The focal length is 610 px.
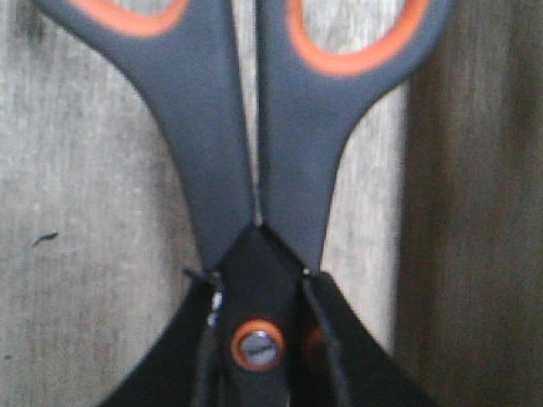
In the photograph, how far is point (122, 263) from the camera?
15.9 centimetres

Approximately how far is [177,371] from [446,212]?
11.7 centimetres

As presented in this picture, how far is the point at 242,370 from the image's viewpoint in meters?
0.107

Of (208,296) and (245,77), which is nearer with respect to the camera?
(208,296)

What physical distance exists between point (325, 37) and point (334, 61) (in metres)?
0.083

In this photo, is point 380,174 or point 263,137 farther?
point 380,174

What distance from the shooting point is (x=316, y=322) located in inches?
3.72

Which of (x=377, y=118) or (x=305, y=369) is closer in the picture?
(x=305, y=369)

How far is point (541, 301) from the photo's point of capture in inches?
4.93

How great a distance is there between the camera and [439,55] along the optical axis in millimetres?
185

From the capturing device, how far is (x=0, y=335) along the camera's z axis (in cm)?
15.0

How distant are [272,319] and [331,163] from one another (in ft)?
0.094

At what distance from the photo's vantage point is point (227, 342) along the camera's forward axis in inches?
4.19

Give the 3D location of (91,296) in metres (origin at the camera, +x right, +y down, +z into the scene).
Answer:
(-0.046, 0.024, 0.157)

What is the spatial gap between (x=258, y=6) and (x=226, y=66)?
11mm

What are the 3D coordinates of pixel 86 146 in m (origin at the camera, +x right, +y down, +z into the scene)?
(-0.047, -0.015, 0.154)

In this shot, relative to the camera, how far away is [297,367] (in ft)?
0.306

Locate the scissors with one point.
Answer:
[253, 117]
